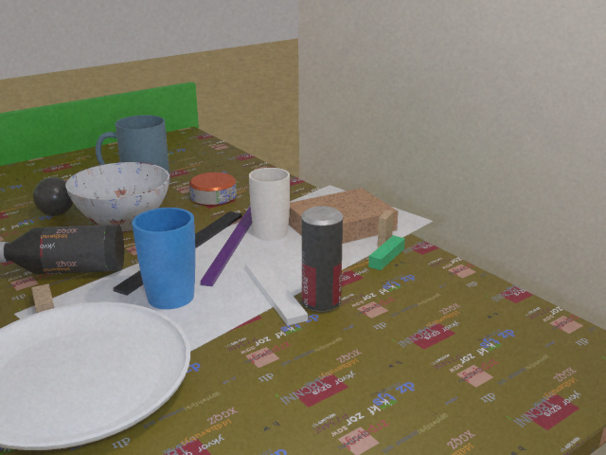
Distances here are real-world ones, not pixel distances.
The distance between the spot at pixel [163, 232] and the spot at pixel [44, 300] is 0.196 metres.
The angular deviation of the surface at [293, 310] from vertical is 90 deg.
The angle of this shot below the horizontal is 26 deg.
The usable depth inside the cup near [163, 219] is 0.111 metres.
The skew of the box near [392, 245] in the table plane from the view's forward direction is 33 deg.
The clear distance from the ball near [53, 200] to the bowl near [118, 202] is 0.021 metres.
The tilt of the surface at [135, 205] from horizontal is 71 deg.
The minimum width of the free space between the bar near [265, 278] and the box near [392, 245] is 0.141 metres.
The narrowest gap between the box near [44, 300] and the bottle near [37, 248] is 0.034 metres.
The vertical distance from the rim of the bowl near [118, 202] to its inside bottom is 0.072 metres.
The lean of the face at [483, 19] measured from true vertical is 0 deg.
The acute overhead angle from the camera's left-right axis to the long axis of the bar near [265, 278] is 67 deg.
